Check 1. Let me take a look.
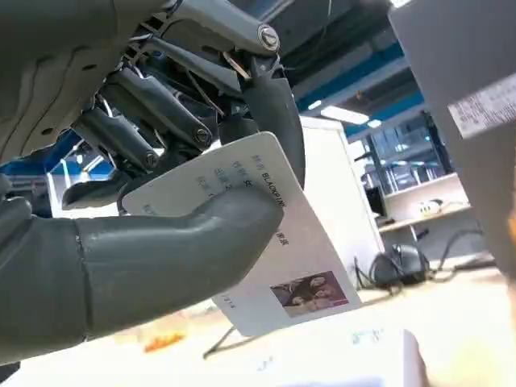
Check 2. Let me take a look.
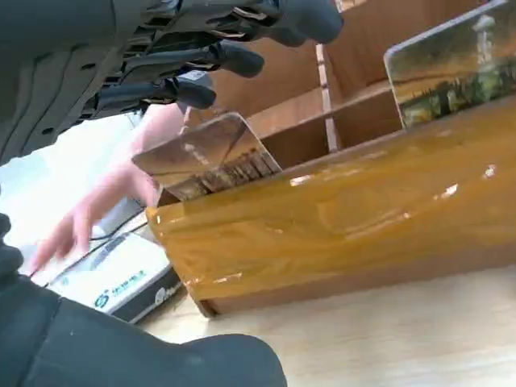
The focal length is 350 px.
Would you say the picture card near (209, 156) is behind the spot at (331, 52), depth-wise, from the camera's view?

No.

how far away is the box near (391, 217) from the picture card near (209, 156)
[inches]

Looks like 3.1 inches.

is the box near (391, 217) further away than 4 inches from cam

Yes.

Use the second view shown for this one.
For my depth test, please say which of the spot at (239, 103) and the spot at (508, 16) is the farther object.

The more distant is the spot at (239, 103).

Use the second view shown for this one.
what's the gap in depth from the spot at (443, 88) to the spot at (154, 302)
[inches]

Something like 4.5 inches.

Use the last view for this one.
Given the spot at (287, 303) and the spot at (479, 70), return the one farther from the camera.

The spot at (287, 303) lies farther out.

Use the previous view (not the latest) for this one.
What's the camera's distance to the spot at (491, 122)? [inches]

About 9.9 inches.

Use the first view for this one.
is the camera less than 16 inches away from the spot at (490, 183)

Yes.

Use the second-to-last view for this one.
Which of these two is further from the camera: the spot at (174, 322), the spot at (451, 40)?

Probably the spot at (174, 322).

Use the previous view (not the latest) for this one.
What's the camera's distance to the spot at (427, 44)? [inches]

Roughly 10.4 inches.

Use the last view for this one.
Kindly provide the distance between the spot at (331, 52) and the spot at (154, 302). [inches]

Somewhere around 7.9 inches.

